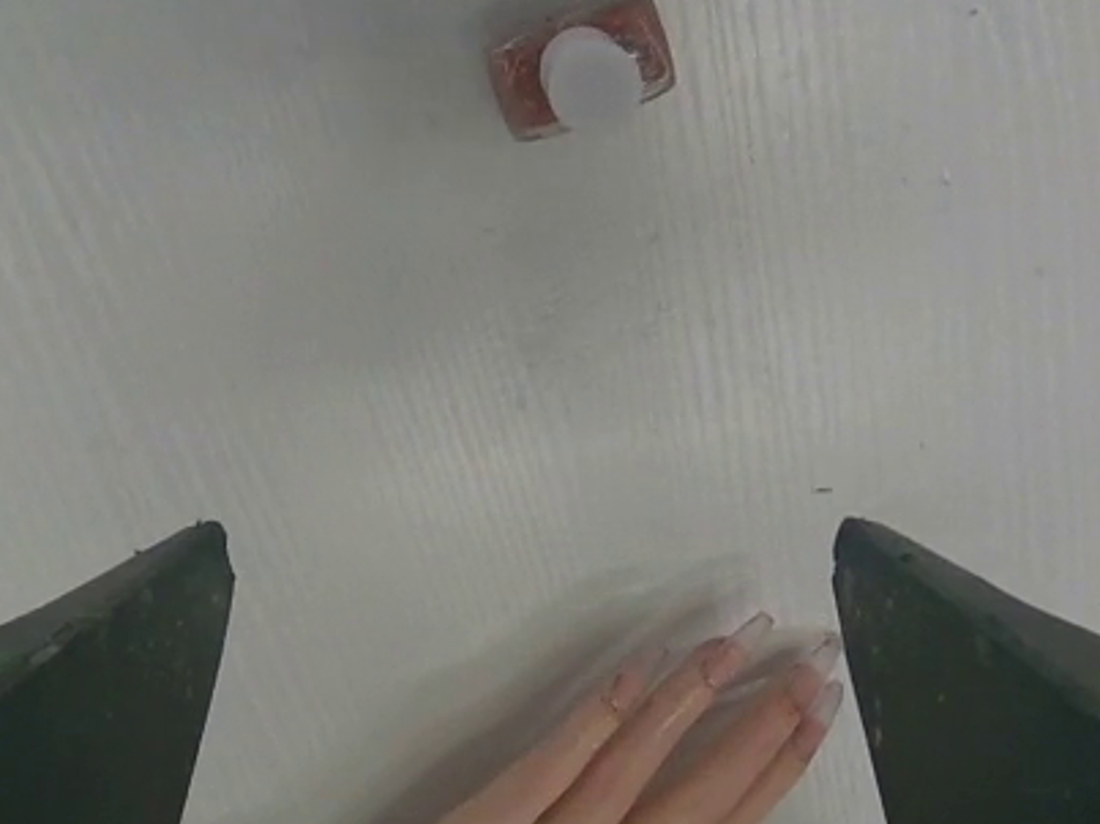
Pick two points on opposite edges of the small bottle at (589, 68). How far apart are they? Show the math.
Actual span ≈ 3.5 cm
Endpoints: (497, 99), (668, 42)
Span in pixels = sqrt((668 - 497)^2 + (99 - 42)^2) = 180 px
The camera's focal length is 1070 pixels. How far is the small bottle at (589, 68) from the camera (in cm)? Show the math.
Distance = focal length * actual span / span in pixels = 1070 * 3.5 / 180 = 20.8 cm
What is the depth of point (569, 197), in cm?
24.7
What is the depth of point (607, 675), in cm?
30.2
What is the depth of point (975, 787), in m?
0.101
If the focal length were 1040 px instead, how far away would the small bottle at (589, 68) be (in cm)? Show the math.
Distance = focal length * actual span / span in pixels = 1040 * 3.5 / 180 = 20.2 cm
